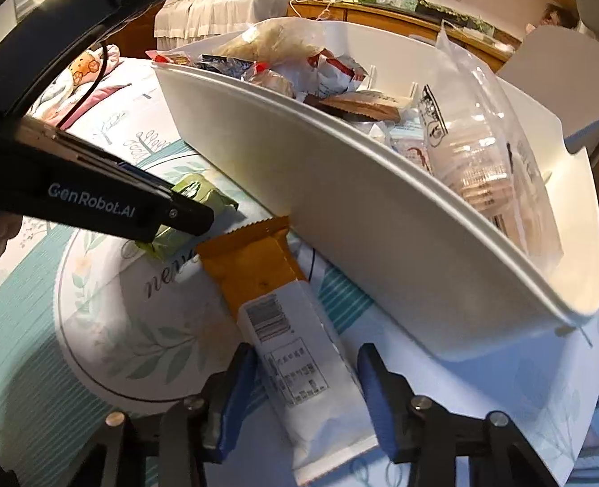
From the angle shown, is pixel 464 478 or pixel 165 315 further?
pixel 165 315

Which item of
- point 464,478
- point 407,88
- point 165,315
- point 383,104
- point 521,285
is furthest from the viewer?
point 407,88

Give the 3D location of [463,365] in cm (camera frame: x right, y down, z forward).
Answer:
(9.3, 6.6, 12.5)

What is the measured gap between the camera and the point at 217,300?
0.496 ft

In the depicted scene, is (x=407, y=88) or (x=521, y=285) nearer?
(x=521, y=285)

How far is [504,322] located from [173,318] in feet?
0.530

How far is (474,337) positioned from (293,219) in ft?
0.372

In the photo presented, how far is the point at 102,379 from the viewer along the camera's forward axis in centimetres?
11.9

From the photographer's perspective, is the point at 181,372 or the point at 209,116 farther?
the point at 209,116

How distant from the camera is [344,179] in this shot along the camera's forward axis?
0.332ft

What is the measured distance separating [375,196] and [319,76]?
0.169m

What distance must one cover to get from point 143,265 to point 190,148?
0.424 ft

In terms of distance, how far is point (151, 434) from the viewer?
63 millimetres

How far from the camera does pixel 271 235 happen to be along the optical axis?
15.8cm

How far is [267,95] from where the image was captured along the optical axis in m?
0.106

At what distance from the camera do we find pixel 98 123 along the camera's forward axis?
31.1 cm

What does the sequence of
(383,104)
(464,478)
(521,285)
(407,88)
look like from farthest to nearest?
(407,88), (383,104), (464,478), (521,285)

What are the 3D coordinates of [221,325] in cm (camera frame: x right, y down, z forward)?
(-4.3, 4.4, 14.2)

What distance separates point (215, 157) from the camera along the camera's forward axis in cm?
19.5

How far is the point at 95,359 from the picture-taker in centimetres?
12.6

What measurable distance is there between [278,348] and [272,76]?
180 millimetres

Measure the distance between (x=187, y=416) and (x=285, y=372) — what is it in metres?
0.056

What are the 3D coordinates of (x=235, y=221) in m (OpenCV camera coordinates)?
(-0.041, -0.015, 0.178)
